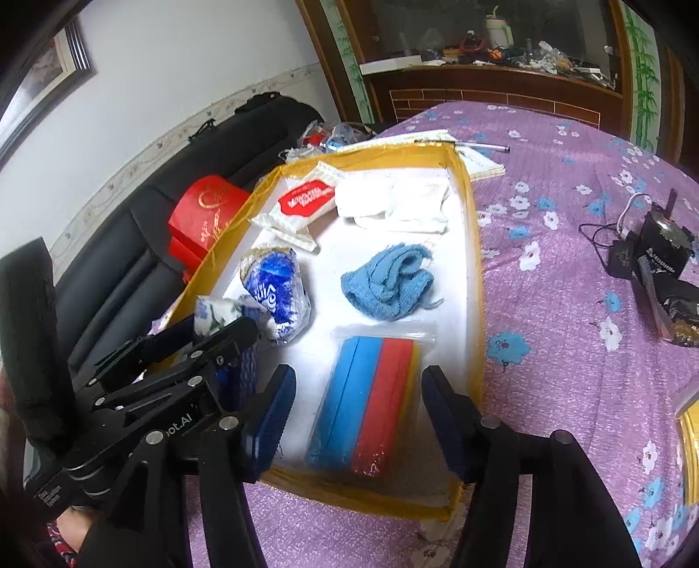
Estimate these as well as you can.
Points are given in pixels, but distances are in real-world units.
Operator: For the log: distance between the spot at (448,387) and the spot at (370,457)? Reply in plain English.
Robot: ~5.5cm
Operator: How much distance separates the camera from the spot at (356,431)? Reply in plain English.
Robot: Somewhere near 12.3cm.
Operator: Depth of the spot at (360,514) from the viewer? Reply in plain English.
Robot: Estimated at 11.1cm.
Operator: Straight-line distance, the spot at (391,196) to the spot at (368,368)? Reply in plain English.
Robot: Around 16.2cm.
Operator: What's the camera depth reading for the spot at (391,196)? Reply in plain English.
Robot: Roughly 23.3cm.
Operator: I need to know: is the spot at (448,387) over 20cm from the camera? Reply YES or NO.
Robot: NO
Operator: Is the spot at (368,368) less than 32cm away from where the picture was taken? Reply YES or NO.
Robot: YES
